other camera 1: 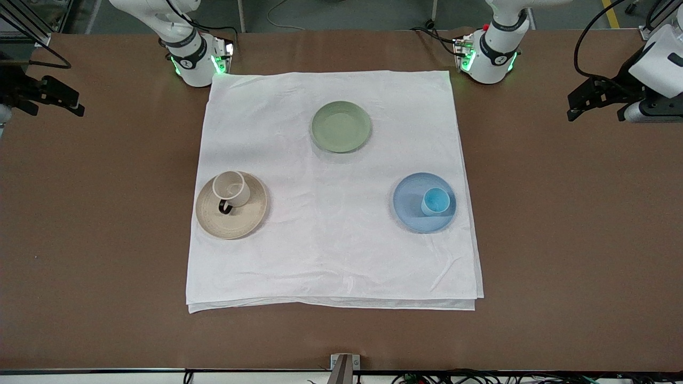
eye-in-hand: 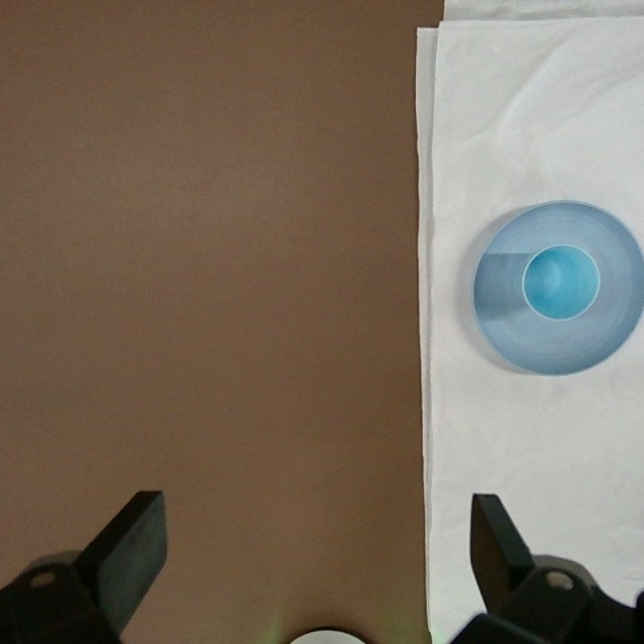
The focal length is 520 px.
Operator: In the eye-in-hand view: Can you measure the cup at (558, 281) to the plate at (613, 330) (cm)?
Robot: 9.1 cm
